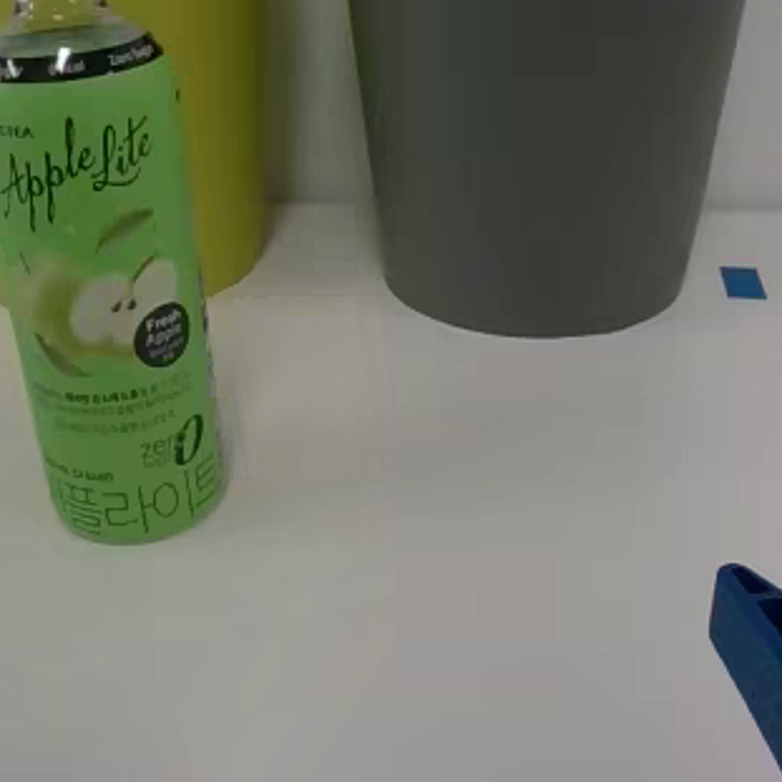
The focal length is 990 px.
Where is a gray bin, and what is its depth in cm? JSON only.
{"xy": [551, 54], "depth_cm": 40.1}
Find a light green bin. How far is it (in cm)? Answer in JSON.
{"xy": [225, 16], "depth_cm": 46.3}
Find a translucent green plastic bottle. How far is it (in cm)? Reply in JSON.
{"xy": [96, 247], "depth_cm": 29.1}
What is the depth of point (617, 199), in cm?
43.7
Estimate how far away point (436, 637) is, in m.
0.302
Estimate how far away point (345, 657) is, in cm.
29.6
